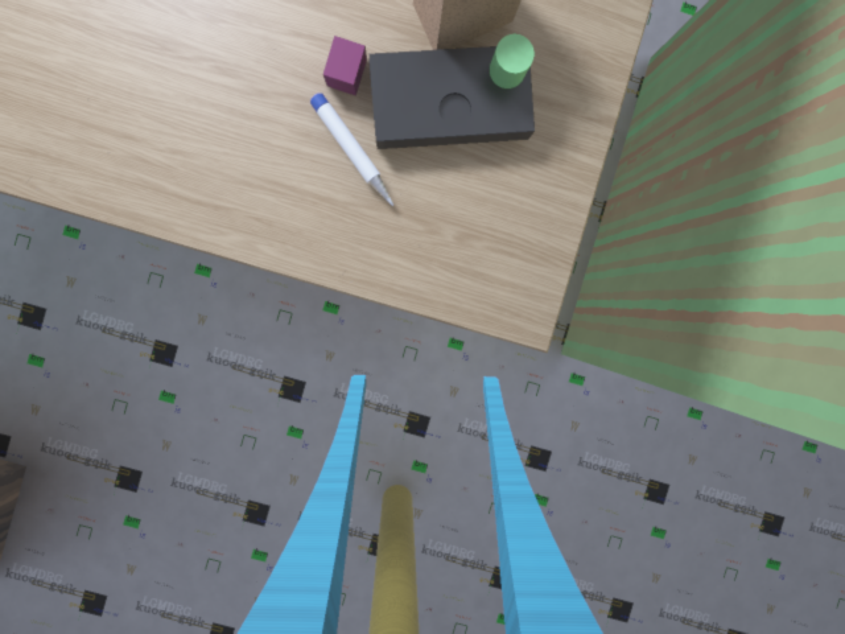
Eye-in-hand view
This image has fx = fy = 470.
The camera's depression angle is 87°.
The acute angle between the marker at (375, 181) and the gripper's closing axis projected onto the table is 53°.
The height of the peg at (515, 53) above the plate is 2.9 centimeters.
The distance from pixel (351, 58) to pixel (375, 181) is 10.7 centimeters.
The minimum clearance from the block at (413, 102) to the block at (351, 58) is 0.4 centimeters.
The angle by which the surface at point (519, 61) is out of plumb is 89°.
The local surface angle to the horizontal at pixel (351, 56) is 0°.
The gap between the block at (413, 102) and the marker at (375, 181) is 1.2 centimeters.
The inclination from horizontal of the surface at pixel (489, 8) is 90°.
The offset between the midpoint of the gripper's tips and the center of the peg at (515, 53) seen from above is 24.8 centimeters.
